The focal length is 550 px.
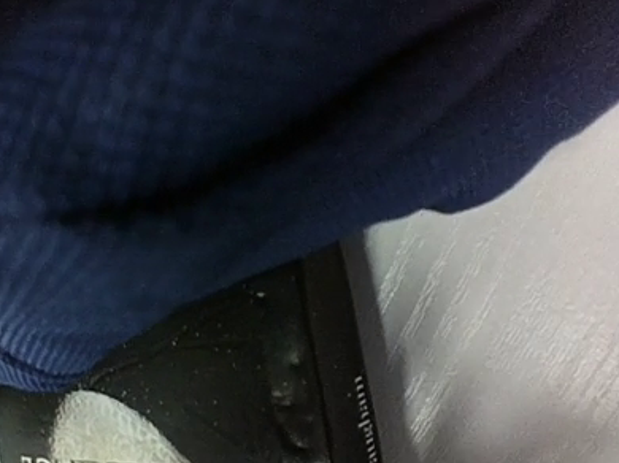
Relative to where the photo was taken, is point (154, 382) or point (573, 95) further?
point (154, 382)

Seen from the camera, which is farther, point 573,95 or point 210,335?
point 210,335

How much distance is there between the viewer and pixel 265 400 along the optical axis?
0.299 ft

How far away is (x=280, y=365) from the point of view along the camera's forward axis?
0.293 feet

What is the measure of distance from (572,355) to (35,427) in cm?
14.4

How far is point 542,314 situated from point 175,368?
2.74 inches

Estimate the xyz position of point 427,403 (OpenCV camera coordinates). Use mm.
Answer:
(22, 31, 94)

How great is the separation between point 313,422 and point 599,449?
0.048 meters

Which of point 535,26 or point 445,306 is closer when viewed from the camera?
point 535,26

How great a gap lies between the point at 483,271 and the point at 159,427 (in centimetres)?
7.2

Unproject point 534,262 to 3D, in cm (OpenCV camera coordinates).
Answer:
(3.7, 0.4, 8.4)

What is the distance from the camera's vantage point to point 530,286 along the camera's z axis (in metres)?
0.084

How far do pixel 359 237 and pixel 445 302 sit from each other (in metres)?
0.021

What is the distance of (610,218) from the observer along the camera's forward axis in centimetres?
7.7

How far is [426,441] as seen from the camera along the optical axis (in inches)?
3.71

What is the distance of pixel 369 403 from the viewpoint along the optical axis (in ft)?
0.302

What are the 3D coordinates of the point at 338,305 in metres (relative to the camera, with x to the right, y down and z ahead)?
(0.005, 0.012, 0.092)

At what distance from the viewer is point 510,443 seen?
0.278 feet

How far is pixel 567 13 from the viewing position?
0.072 metres

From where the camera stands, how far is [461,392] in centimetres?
9.1

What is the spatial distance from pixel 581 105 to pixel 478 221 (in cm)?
2.6
